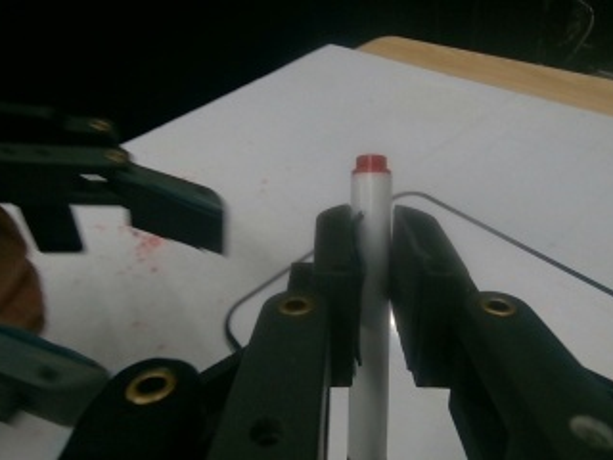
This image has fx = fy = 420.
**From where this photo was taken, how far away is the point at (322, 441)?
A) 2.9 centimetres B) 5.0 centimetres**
B

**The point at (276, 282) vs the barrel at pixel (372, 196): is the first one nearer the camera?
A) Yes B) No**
B

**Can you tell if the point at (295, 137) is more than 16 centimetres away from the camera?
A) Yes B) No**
A

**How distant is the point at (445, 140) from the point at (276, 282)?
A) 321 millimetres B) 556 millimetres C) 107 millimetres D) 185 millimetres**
D

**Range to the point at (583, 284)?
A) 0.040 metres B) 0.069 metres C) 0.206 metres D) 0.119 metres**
C

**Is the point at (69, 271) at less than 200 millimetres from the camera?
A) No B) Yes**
A

